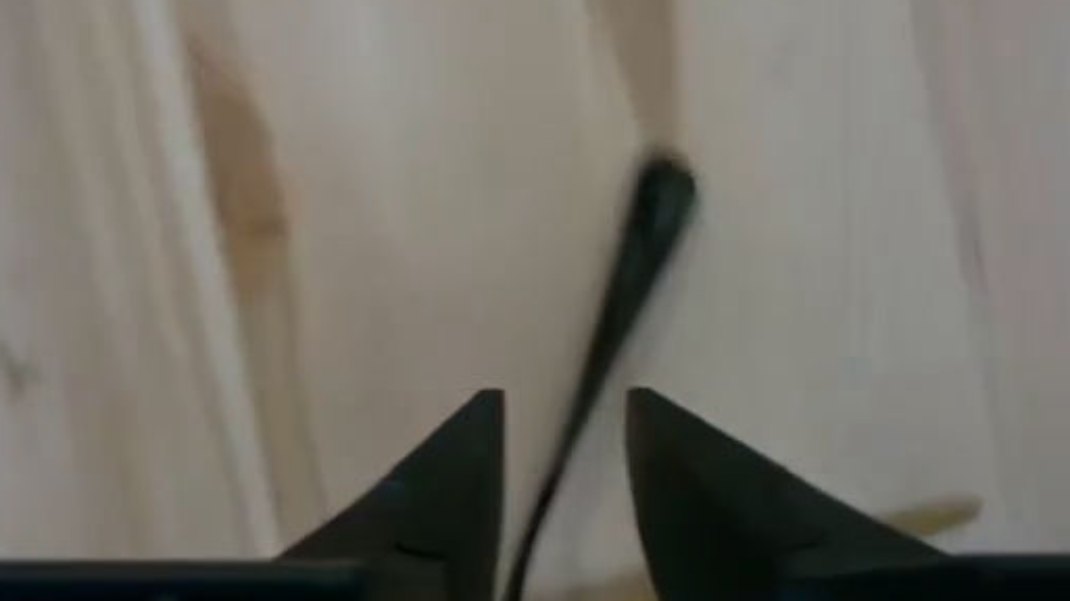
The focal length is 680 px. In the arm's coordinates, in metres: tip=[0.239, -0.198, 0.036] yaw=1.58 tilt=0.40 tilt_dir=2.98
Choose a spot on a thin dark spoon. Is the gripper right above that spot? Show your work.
Thin dark spoon: pixel (620, 320)
Where the gripper would land: (538, 394)
Offset right in the image ≈ 0.020 m
Offset up in the image ≈ 0.018 m
Image right, in the arm's axes = (cos(yaw), sin(yaw)) = (cos(1.58), sin(1.58)) = (-0.009, 1.000)
Image up, in the arm's axes = (-sin(yaw), cos(yaw)) = (-1.000, -0.009)
Move = offset right · image right + offset up · image up = 0.020 · (-0.009, 1.000) + 0.018 · (-1.000, -0.009) = (-0.018, 0.020) m
Goal = tip + move = (0.239, -0.198) + (-0.018, 0.020) = (0.221, -0.178) m
Distance to move = √((-0.018)² + 0.020²) = 0.027 m
Lined up (within 0.02 m)? 0.027 ≥ 0.02, so no
